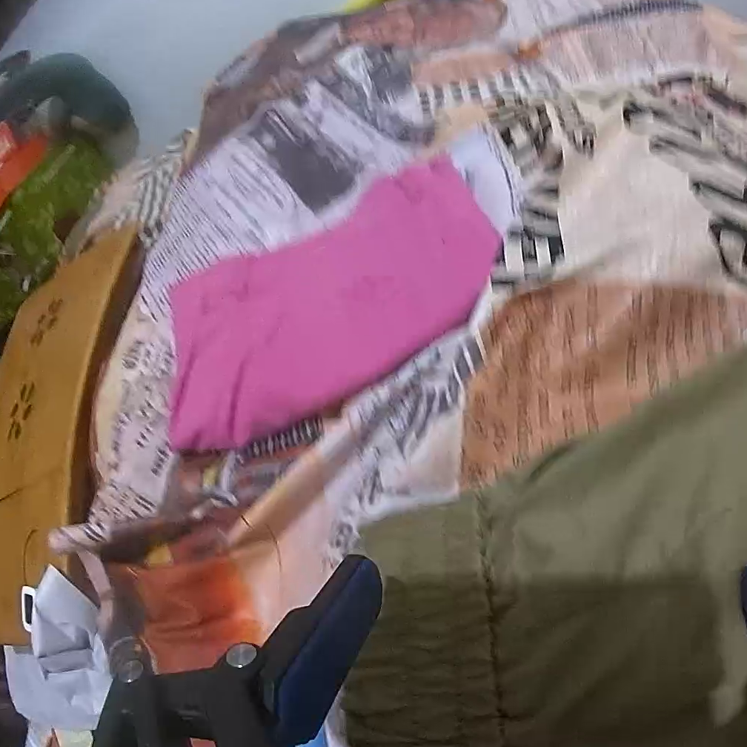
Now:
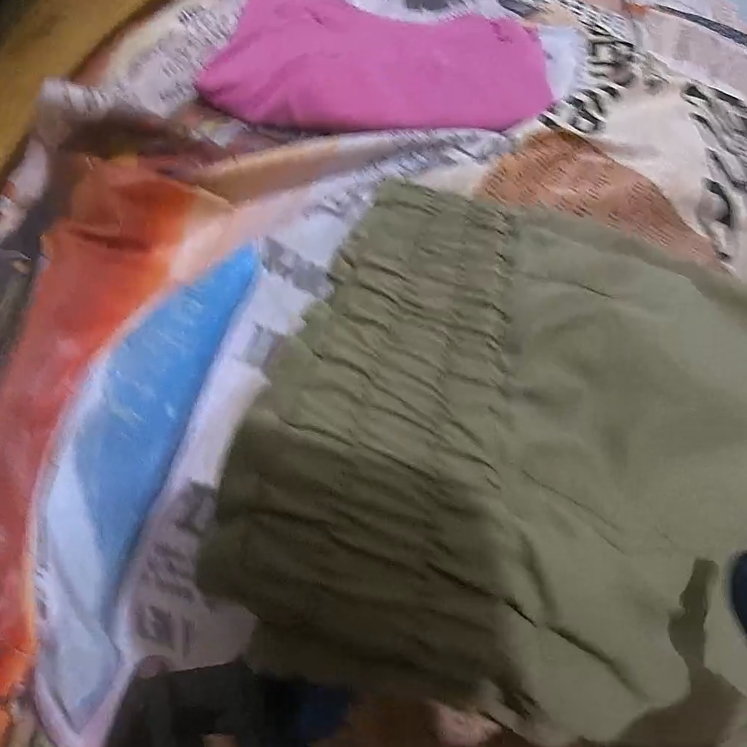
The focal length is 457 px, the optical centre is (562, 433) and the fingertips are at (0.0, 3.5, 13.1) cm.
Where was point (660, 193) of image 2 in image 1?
[667, 287]
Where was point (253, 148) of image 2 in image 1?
[254, 490]
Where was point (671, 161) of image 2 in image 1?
[658, 237]
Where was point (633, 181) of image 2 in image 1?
[629, 296]
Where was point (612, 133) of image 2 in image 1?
[573, 252]
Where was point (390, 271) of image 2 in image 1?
[394, 704]
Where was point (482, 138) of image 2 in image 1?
[446, 356]
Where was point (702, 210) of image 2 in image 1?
[725, 261]
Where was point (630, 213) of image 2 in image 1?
[649, 329]
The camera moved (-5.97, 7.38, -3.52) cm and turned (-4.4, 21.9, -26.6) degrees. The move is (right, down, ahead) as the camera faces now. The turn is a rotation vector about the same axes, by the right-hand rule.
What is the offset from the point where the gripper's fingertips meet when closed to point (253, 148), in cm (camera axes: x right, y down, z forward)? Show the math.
Same point in image 1: (254, 490)
Lens distortion: too large to triangulate
Depth by eye ~ 17.6 cm
Right of the camera ~ -17.7 cm
Down from the camera ~ -16.2 cm
From the fingertips = (right, down, depth) - fingertips = (-17.7, -16.2, 17.6) - (0.0, 3.5, 13.1) = (-17.7, -19.7, 4.5) cm
If I closed now, would that point be between the fingertips? no
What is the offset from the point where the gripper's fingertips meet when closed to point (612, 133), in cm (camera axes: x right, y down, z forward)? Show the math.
Same point in image 1: (573, 252)
Lens distortion: noticeable, but triangulation still works here
Without the rotation = (573, 252) rotated by (4.4, -21.9, 26.6) degrees = (492, 189)
Shift in x = 492 - 612 = -120 px
Pixels from centre = 492 - 562 = -70 px
Depth = (focal length * move right - pixels from centre * move ahead) / shift = (457 * (-5.97) - (-70) * (-3.52)) / (-120) = (-2728.29 - 246.4) / (-120) = -2974.69 / (-120) = 24.8 cm
Right of the camera ~ 3.2 cm
Down from the camera ~ -19.4 cm
From the fingertips = (right, down, depth) - fingertips = (3.2, -19.4, 24.8) - (0.0, 3.5, 13.1) = (3.2, -22.9, 11.7) cm
If I closed now, would that point be between the fingertips? no
